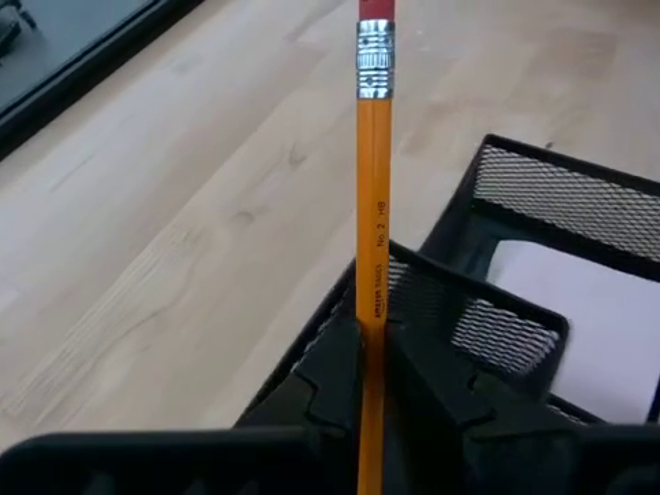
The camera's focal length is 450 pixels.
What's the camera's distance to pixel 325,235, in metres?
0.249 m
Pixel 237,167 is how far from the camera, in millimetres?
290 mm
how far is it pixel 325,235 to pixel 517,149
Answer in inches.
4.2 in
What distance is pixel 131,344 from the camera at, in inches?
8.9 in
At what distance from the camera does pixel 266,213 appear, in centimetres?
26.4 cm
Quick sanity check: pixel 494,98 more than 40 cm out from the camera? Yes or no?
no
